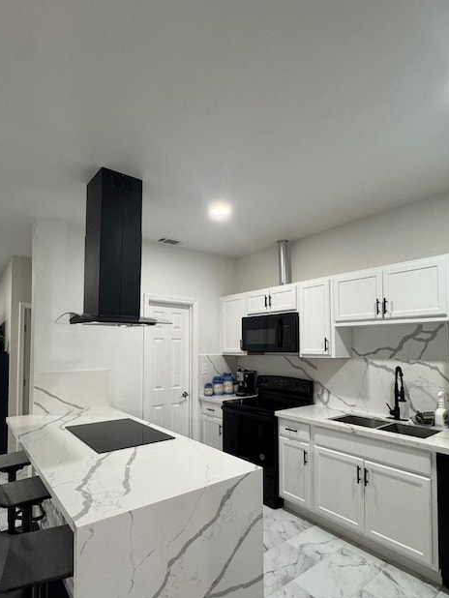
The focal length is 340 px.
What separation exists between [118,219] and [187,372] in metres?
2.20

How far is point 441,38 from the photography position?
149 centimetres

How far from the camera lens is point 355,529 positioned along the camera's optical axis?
2398 mm

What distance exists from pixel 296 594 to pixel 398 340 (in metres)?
2.02

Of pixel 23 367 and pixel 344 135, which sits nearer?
pixel 344 135

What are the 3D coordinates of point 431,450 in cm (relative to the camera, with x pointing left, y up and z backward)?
(-128, -95, -210)

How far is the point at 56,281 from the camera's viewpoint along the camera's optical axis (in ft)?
10.4

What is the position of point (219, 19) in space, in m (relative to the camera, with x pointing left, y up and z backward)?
(0.03, 1.00, -1.36)

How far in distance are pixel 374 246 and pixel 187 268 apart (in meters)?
2.04

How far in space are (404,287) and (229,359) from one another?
2342 mm

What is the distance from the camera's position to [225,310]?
427cm

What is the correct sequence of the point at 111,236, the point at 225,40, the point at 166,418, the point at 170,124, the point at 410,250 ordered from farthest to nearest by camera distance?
the point at 166,418, the point at 410,250, the point at 111,236, the point at 170,124, the point at 225,40

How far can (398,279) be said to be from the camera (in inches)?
106

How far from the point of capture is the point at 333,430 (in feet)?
8.59

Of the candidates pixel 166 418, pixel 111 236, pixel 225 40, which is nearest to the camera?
pixel 225 40

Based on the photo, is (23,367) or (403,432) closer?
(403,432)

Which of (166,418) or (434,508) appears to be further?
(166,418)

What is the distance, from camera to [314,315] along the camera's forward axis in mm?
3228

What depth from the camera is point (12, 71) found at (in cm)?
153

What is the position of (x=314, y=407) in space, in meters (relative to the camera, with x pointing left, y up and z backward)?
(-0.88, -1.09, -3.29)

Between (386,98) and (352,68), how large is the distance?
0.30m

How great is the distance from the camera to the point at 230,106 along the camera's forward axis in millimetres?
1815

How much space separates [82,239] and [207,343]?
6.11 feet
